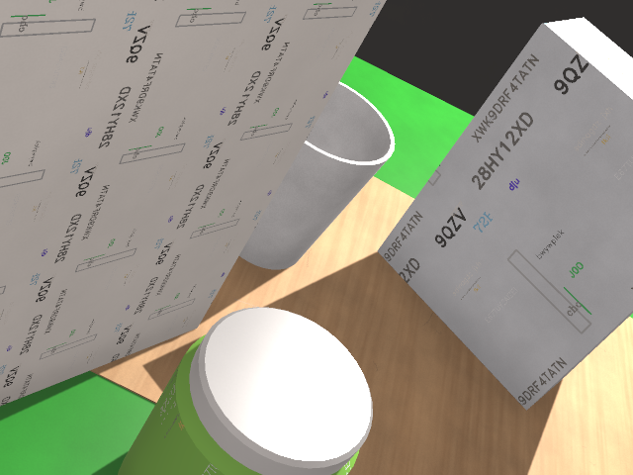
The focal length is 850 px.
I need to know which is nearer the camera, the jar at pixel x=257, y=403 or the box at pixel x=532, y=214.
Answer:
the jar
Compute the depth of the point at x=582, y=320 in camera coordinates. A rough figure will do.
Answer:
0.55 metres
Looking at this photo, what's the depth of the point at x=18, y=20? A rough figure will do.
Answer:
0.25 metres
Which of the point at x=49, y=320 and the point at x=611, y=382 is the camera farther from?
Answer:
the point at x=611, y=382
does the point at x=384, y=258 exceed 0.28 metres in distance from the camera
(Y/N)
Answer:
Y
